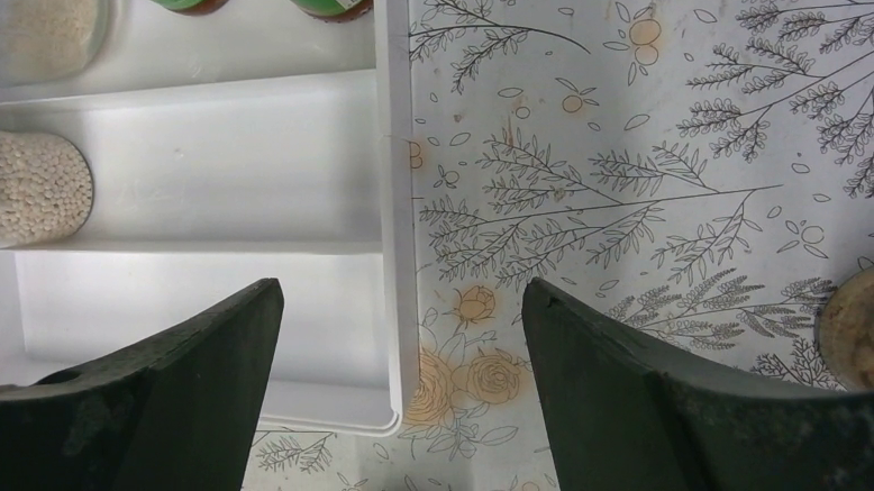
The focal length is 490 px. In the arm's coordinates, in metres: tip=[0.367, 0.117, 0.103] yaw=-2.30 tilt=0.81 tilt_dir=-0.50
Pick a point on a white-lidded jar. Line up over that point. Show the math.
White-lidded jar: at (6, 179)
Spot straight below the gripper: (448, 248)
Error right in the image ≈ -0.214 m
Error up in the image ≈ 0.037 m
Image right, in the arm's axes = (cos(yaw), sin(yaw)) = (cos(-2.30), sin(-2.30)) = (-0.666, -0.746)
Image up, in the arm's axes = (-sin(yaw), cos(yaw)) = (0.746, -0.666)
Move = error right × image right + error up × image up = -0.214 × (-0.666, -0.746) + 0.037 × (0.746, -0.666) = (0.170, 0.135) m
Goal = tip + move = (0.367, 0.117) + (0.170, 0.135) = (0.537, 0.252) m
Length of the move = √(0.170² + 0.135²) = 0.217 m
Lined up already (within 0.02 m)? 0.217 ≥ 0.02, so no
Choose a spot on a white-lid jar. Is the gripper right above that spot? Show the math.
White-lid jar: at (11, 5)
Spot straight below the gripper: (448, 248)
Error right in the image ≈ -0.250 m
Error up in the image ≈ 0.137 m
Image right, in the arm's axes = (cos(yaw), sin(yaw)) = (cos(-2.30), sin(-2.30)) = (-0.666, -0.746)
Image up, in the arm's axes = (-sin(yaw), cos(yaw)) = (0.746, -0.666)
Move = error right × image right + error up × image up = -0.250 × (-0.666, -0.746) + 0.137 × (0.746, -0.666) = (0.269, 0.095) m
Goal = tip + move = (0.367, 0.117) + (0.269, 0.095) = (0.636, 0.212) m
Length of the move = √(0.269² + 0.095²) = 0.285 m
Lined up (within 0.02 m)? 0.285 ≥ 0.02, so no
